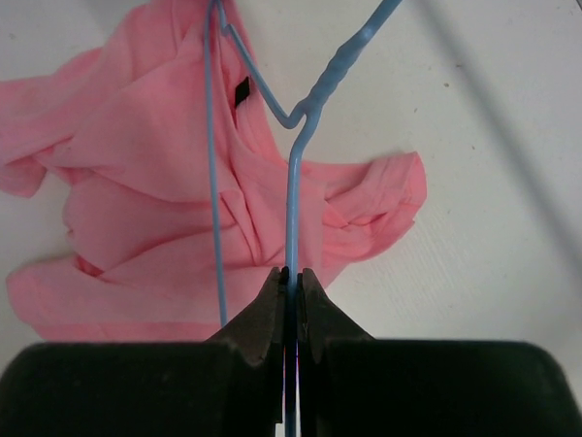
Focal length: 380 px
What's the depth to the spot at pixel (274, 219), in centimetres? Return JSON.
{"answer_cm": 29}
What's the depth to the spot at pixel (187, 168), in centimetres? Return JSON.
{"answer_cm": 29}
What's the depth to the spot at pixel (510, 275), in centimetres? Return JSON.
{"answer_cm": 38}
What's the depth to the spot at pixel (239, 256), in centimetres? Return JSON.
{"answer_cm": 29}
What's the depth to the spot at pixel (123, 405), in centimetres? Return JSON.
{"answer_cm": 3}
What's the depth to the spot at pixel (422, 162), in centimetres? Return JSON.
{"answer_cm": 35}
